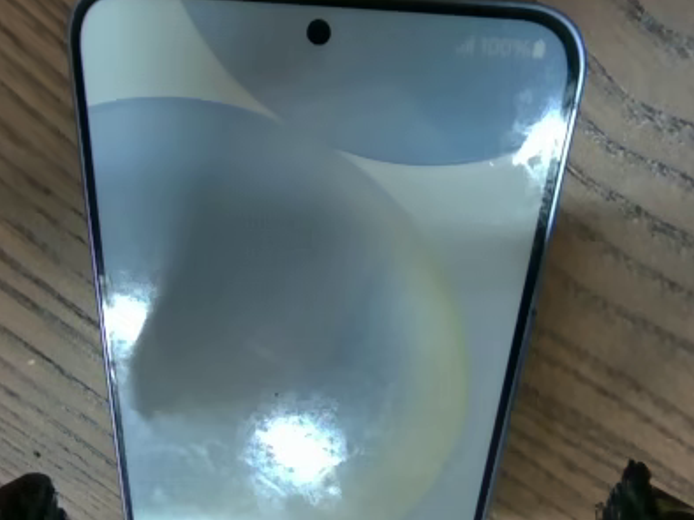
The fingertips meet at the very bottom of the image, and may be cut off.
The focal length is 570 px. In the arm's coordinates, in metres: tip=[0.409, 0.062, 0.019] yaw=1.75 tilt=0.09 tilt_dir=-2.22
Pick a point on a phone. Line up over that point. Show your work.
Phone: pixel (324, 134)
Where the gripper would land: (343, 450)
Offset right in the image: about -0.003 m
Offset up in the image: about 0.058 m
Image right, in the arm's axes = (cos(yaw), sin(yaw)) = (cos(1.75), sin(1.75)) = (-0.178, 0.984)
Image up, in the arm's axes = (-sin(yaw), cos(yaw)) = (-0.984, -0.178)
Move = offset right * image right + offset up * image up = -0.003 * (-0.178, 0.984) + 0.058 * (-0.984, -0.178) = (-0.057, -0.013) m
New position = tip + move = (0.409, 0.062) + (-0.057, -0.013) = (0.352, 0.049) m
Length of the move = sqrt((-0.057)^2 + (-0.013)^2) = 0.058 m
Lined up already (within 0.02 m)? 0.058 >= 0.02, so no
